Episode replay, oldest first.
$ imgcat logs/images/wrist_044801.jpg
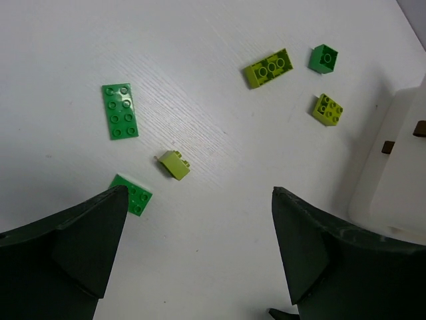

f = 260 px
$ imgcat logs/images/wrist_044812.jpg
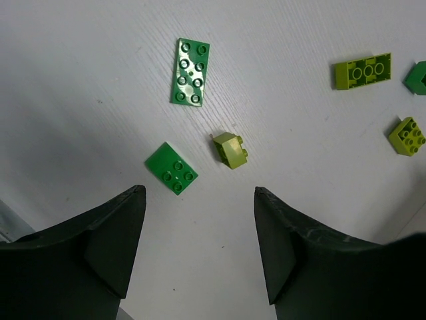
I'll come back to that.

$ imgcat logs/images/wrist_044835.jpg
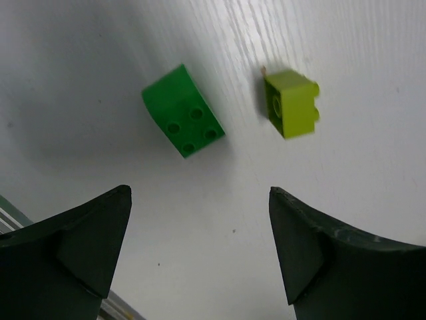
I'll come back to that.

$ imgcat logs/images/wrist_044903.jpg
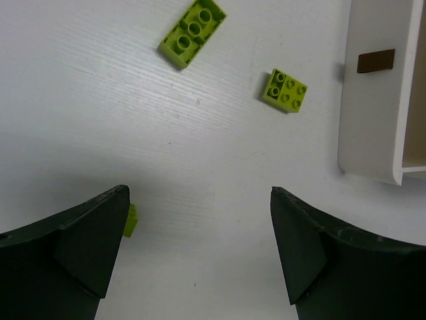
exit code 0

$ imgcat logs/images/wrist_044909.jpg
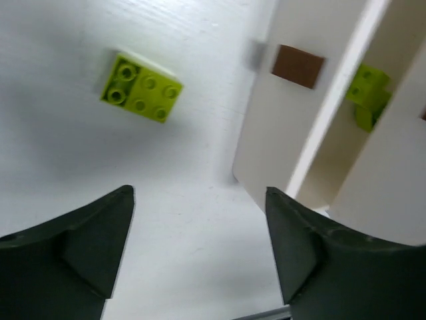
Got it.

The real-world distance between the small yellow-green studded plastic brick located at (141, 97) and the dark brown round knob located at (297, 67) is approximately 105 mm.
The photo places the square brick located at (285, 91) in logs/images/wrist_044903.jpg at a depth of 286 mm.
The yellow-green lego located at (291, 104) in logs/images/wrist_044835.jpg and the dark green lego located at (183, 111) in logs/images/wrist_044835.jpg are 61 mm apart.
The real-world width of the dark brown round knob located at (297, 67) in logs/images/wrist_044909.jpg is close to 20 mm.
